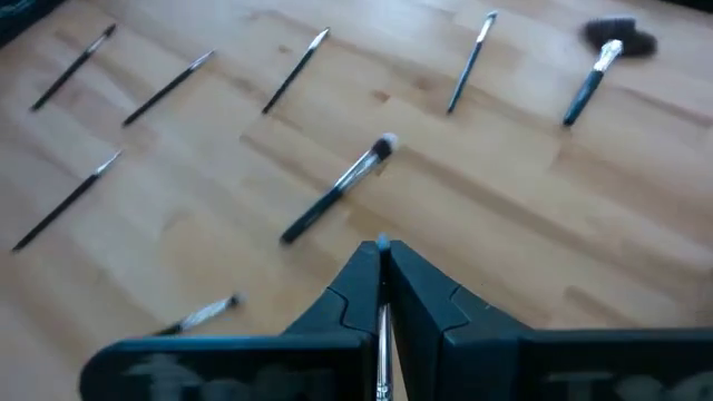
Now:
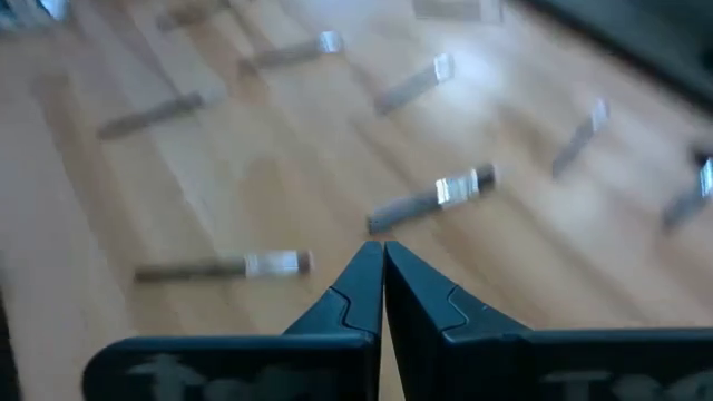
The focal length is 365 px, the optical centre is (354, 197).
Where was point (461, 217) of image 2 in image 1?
[365, 192]
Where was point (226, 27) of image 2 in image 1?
[96, 82]
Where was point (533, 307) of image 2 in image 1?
[450, 261]
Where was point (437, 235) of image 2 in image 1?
[348, 224]
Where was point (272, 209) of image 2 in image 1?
[192, 258]
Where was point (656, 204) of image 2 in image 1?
[555, 106]
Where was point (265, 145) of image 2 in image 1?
[169, 195]
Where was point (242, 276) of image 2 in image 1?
[183, 332]
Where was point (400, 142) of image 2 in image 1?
[293, 139]
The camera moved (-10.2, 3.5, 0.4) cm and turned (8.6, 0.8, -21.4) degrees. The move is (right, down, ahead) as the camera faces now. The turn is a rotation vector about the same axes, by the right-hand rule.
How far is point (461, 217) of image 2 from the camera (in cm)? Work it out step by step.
Match in image 1: (365, 192)
Lens distortion: small
Without the rotation = (365, 192) rotated by (-8.6, -0.8, 21.4) degrees = (351, 249)
Disparity in x = 351 - 461 = -110 px
Pixels from centre = 351 - 354 = -3 px
Depth = (focal length × move right - pixels from centre × move ahead) / disparity = (365 × (-10.2) - (-3) × 0.4) / (-110) = (-3723 - (-1.2)) / (-110) = -3721.8 / (-110) = 33.8 cm
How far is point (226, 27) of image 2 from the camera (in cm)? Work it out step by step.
Match in image 1: (96, 82)
Lens distortion: small
Without the rotation = (96, 82) rotated by (-8.6, -0.8, 21.4) degrees = (150, 56)
Disparity in x = 150 - 226 = -76 px
Pixels from centre = 150 - 354 = -204 px
Depth = (focal length × move right - pixels from centre × move ahead) / disparity = (365 × (-10.2) - (-204) × 0.4) / (-76) = (-3723 - (-81.6)) / (-76) = -3641.4 / (-76) = 47.9 cm
